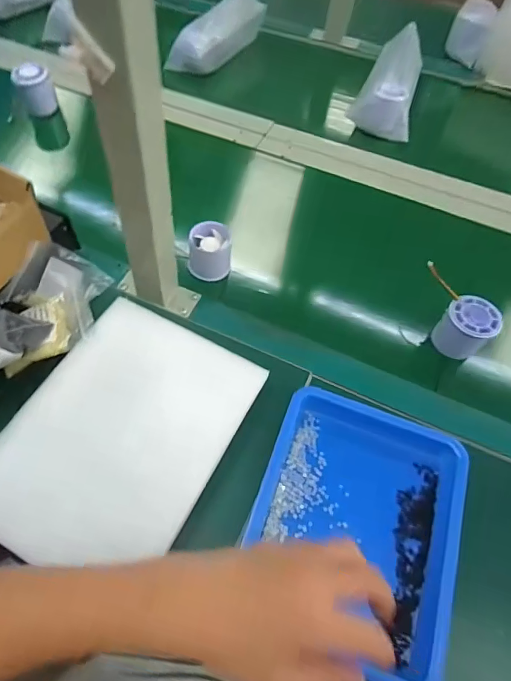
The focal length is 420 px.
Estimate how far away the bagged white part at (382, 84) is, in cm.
70.0
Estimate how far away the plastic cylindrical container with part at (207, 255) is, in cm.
53.8
